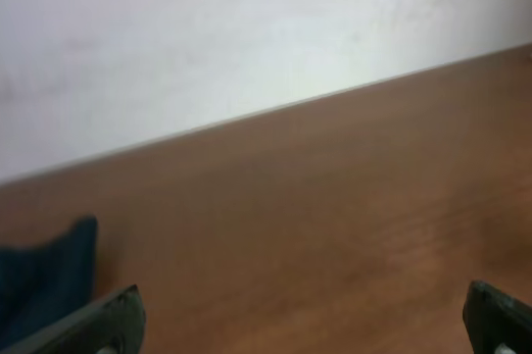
- forward distance from the gripper tips along the tool axis to the dark blue garment near (36, 281): 14.6 cm
- the dark blue garment near (36, 281) left/right of gripper: left
